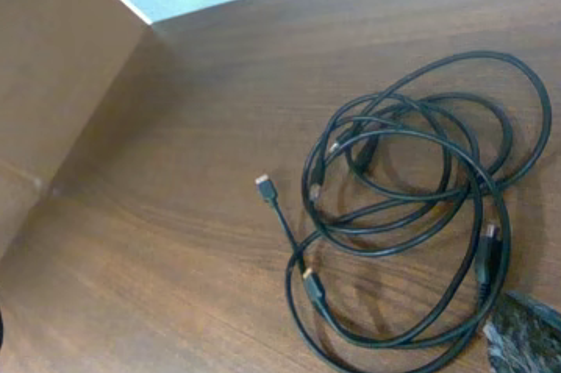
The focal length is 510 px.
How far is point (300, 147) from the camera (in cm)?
55.8
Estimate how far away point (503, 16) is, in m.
0.47
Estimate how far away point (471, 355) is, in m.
0.33
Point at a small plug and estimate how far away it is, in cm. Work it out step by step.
Position in the image: (491, 244)
Edges: (479, 303), (494, 223)
Size in the image = √((494 - 479)² + (303 - 223)²) = 81 px
Real size ≈ 5.5 cm
Depth = focal length × real size / size in the image = 510 × 5.5 / 81 = 34.6 cm
